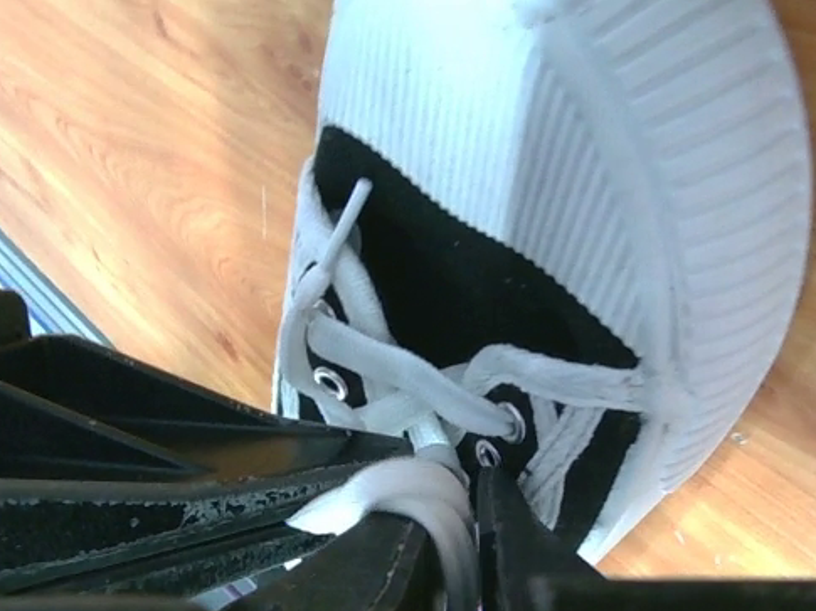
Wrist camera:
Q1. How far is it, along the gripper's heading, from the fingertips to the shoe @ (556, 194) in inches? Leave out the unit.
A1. 0.2

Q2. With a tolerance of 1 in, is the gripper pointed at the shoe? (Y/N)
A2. N.

